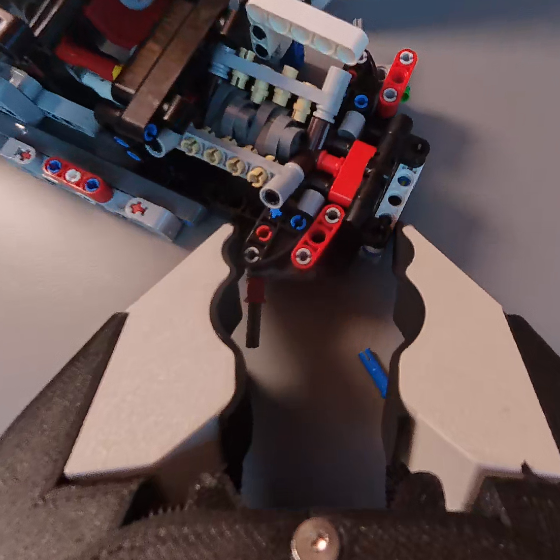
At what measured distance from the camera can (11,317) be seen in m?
0.162

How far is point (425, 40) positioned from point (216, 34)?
0.097m

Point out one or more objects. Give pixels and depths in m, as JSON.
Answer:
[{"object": "lego car", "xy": [127, 72], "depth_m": 0.120}]

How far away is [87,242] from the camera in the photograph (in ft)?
0.542

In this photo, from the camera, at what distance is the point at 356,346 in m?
0.144

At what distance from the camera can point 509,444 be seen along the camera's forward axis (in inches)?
2.49

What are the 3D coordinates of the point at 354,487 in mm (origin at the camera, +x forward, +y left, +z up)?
(135, -26, -68)

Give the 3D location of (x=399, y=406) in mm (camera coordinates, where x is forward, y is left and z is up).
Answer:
(73, -22, -23)

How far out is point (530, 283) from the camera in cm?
14.1

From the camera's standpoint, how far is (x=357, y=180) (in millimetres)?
128

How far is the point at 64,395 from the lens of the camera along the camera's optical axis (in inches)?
3.08

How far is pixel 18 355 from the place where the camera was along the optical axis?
0.520ft
